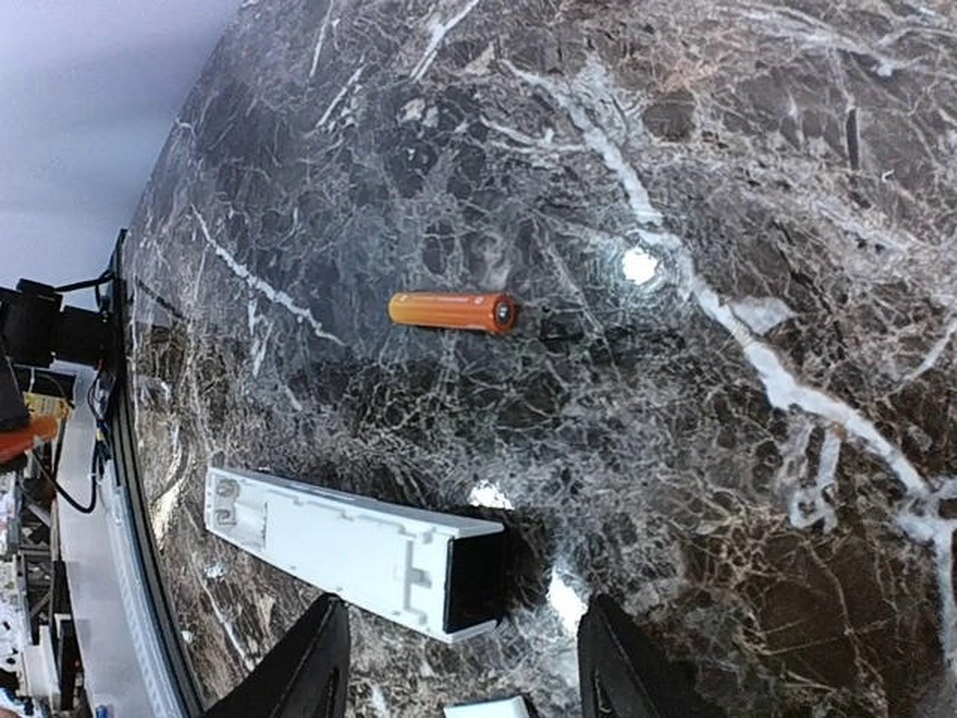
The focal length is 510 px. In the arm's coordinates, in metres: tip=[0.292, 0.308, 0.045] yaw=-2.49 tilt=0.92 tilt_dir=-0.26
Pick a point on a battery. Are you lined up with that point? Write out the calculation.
Battery: at (473, 313)
Where the gripper would land if lowered straight down: (552, 590)
Gap right in the picture ≈ -0.017 m
Gap up in the picture ≈ 0.073 m
Picture right, in the arm's axes = (cos(yaw), sin(yaw)) = (cos(-2.49), sin(-2.49)) = (-0.795, -0.606)
Picture up, in the arm's axes = (-sin(yaw), cos(yaw)) = (0.606, -0.795)
Move = gap right × picture right + gap up × picture up = -0.017 × (-0.795, -0.606) + 0.073 × (0.606, -0.795) = (0.058, -0.048) m
Target = tip + move = (0.292, 0.308) + (0.058, -0.048) = (0.350, 0.260) m
Distance to move = √(0.058² + (-0.048)²) = 0.075 m
Lined up (within 0.02 m)? 0.075 ≥ 0.02, so no
